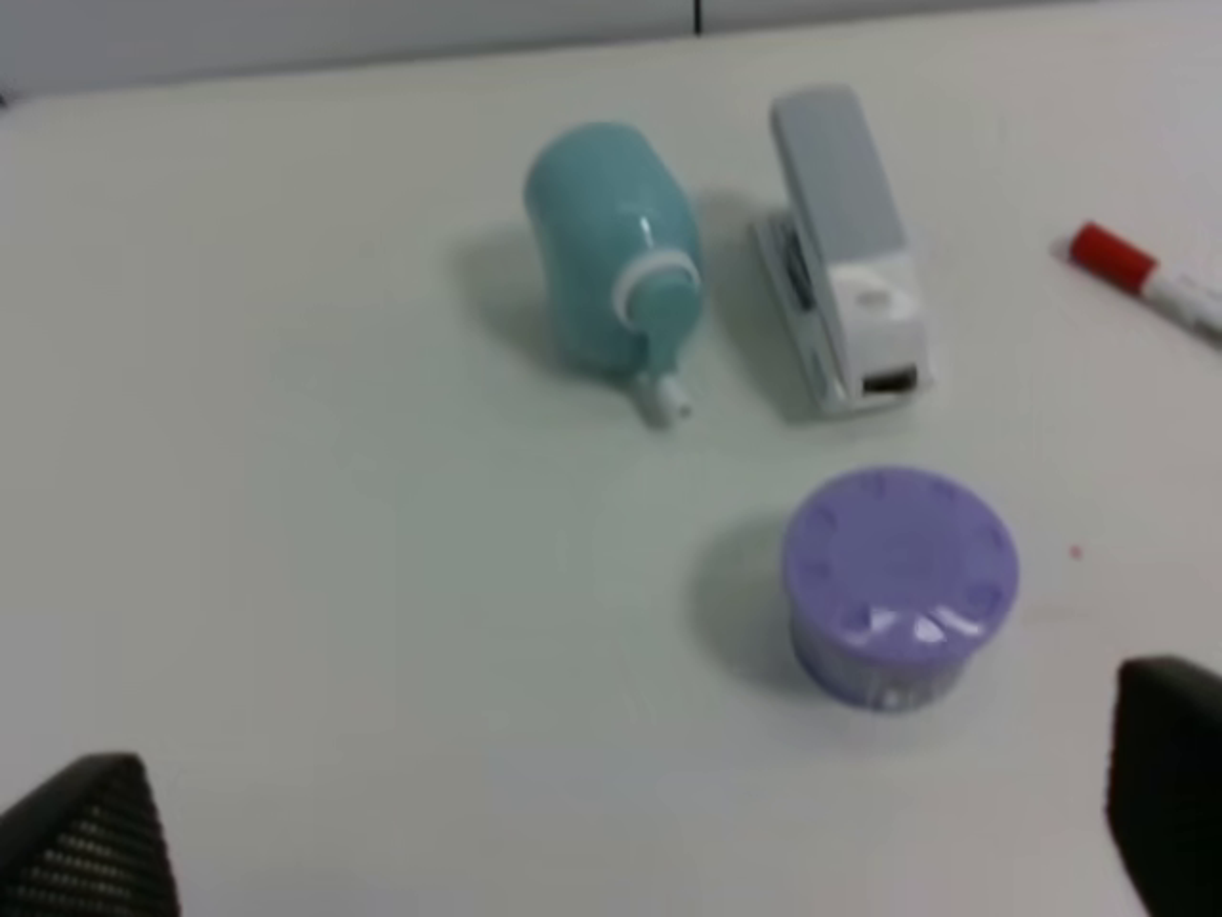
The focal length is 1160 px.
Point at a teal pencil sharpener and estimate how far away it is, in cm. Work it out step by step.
Pixel: (615, 237)
Endpoints: (590, 123), (657, 423)
Apparent size = √((657 - 590)² + (423 - 123)²) = 307 px
Physical size ≈ 12.6 cm
Depth = focal length × physical size / apparent size = 1160 × 12.6 / 307 = 47.6 cm
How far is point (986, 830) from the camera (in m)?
0.37
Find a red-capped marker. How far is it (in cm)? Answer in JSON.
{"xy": [1148, 274], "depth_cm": 50.8}
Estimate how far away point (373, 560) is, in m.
0.46
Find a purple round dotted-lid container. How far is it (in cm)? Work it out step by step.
Pixel: (900, 581)
Endpoints: (810, 671), (967, 489)
Apparent size = √((967 - 810)² + (671 - 489)²) = 240 px
Physical size ≈ 8.0 cm
Depth = focal length × physical size / apparent size = 1160 × 8.0 / 240 = 38.7 cm
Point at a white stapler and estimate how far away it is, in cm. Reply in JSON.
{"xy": [850, 251], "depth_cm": 44.9}
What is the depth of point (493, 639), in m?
0.43
